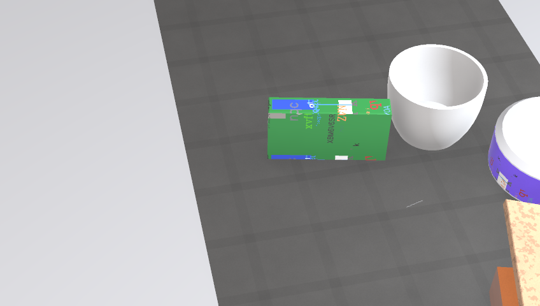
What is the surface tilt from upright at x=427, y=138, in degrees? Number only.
14

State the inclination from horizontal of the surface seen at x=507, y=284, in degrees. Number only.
0

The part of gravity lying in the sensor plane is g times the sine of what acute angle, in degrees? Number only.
44

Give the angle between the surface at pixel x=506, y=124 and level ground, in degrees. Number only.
0

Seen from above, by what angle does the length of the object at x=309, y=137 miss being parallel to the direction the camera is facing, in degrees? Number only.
90

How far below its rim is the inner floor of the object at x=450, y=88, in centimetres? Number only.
5

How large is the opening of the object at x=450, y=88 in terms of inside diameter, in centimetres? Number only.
6

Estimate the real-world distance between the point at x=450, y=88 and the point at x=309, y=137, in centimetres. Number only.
12

